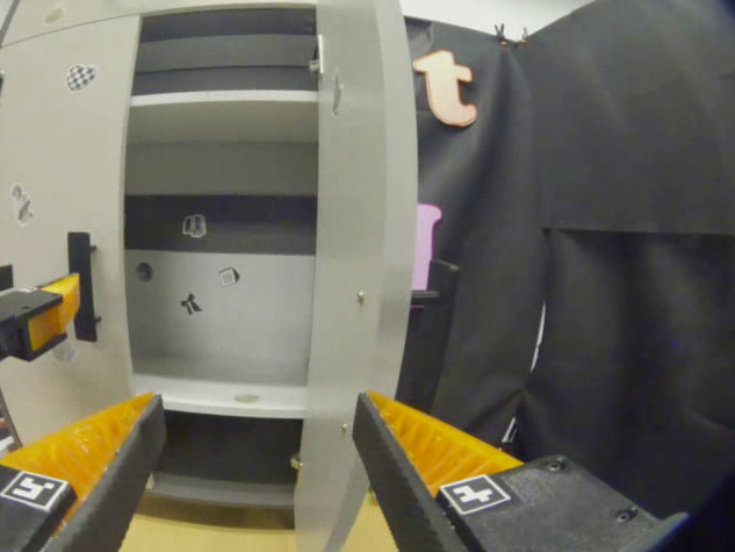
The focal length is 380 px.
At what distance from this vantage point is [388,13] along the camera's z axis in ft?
0.453

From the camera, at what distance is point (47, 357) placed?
0.348 metres

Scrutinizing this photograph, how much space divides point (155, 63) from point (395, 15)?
63.0 centimetres

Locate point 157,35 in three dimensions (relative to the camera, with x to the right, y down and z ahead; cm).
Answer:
(-28.8, -42.3, 38.9)

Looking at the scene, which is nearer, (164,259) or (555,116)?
(164,259)

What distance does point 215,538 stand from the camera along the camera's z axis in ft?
1.691

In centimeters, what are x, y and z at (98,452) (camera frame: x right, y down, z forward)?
(-7.6, 6.4, 7.9)

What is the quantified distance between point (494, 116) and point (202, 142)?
860 millimetres

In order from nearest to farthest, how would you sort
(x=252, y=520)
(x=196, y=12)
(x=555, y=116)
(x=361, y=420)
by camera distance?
(x=361, y=420)
(x=196, y=12)
(x=252, y=520)
(x=555, y=116)

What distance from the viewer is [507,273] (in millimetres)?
1088

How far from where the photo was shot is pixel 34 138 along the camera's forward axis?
29.2 centimetres

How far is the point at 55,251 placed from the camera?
1.074 ft

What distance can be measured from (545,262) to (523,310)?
0.604ft

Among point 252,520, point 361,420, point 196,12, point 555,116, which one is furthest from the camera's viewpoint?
point 555,116

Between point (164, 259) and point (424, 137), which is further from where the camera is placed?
point (424, 137)

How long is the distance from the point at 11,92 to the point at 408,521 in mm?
622

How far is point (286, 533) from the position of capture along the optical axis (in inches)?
22.00

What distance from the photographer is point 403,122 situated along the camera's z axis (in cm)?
15.0

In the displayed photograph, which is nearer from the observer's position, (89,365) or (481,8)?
(89,365)

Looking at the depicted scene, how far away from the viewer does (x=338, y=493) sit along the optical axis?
21.5cm

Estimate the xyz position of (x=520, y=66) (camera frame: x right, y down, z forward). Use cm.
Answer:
(60.1, -77.9, 103.6)

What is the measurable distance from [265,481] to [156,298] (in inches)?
19.50

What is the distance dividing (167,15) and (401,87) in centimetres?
44.5
